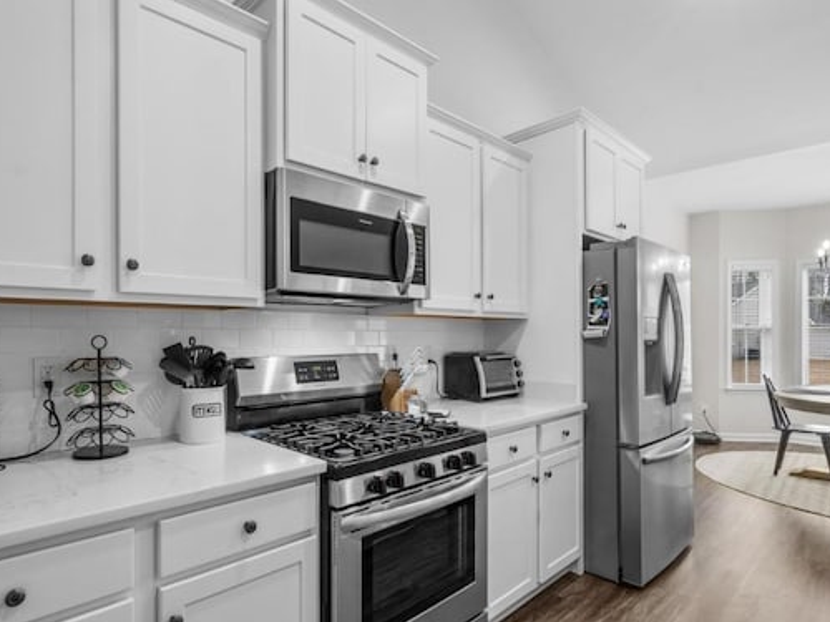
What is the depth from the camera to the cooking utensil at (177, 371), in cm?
185.3
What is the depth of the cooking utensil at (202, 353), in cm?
186.3
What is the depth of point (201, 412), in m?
1.836
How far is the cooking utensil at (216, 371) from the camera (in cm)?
186.6
